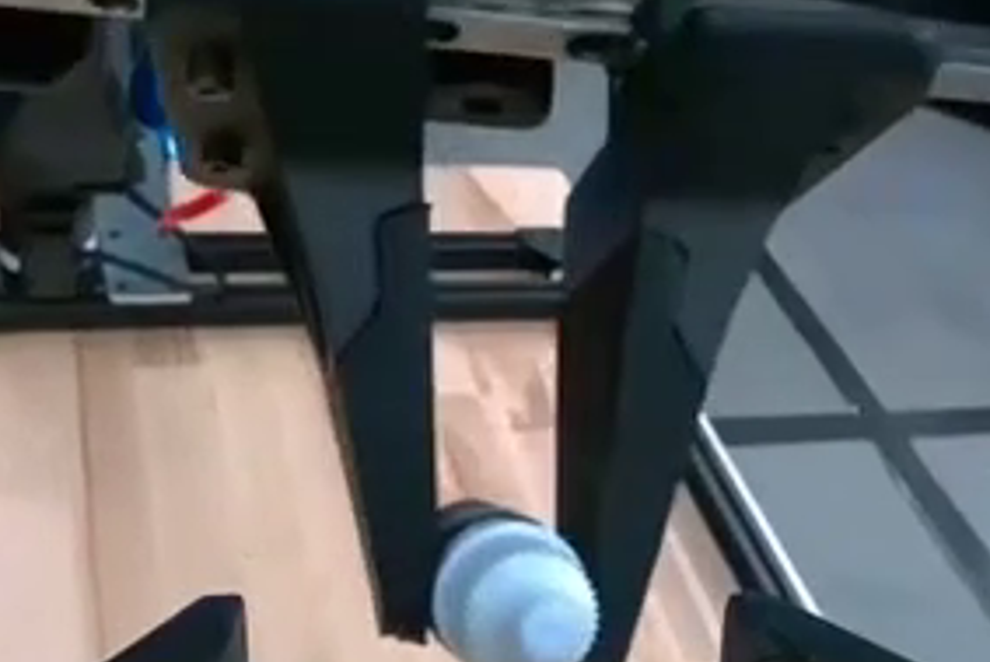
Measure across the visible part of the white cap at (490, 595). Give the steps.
Physical size ~ 1.7 cm
Endpoints: (435, 595), (592, 595)
Apparent size = 592 - 435 = 157 px
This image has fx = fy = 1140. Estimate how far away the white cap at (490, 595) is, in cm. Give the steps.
Distance from the camera = focal length * physical size / apparent size = 1140 * 1.7 / 157 = 12.3 cm
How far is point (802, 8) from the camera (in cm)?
12.4
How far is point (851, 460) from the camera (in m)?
2.120
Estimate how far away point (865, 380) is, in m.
2.298
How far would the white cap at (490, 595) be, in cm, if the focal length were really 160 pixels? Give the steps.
Distance from the camera = focal length * physical size / apparent size = 160 * 1.7 / 157 = 1.7 cm
